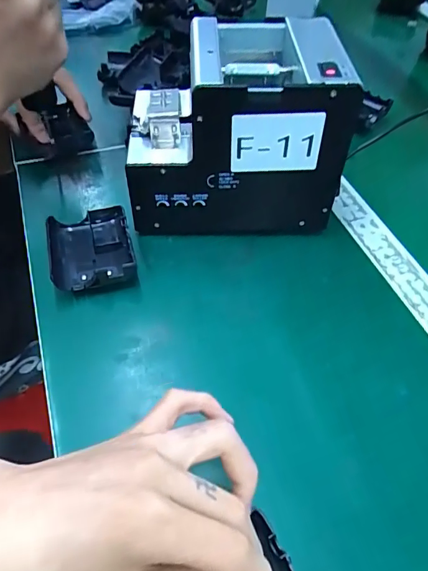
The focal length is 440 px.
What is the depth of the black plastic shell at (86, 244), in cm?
39.3
